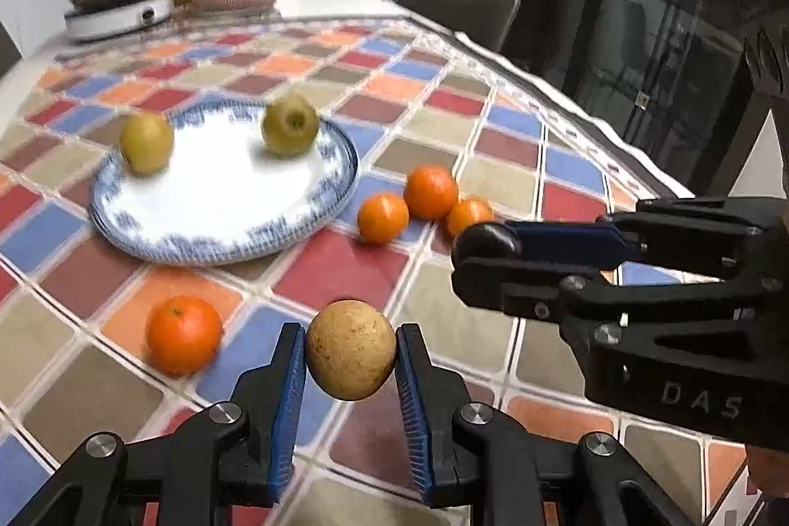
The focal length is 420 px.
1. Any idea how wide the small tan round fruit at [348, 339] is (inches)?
0.9 in
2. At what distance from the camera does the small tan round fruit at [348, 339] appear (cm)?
10.5 cm
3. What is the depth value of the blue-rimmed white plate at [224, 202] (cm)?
29.6 cm
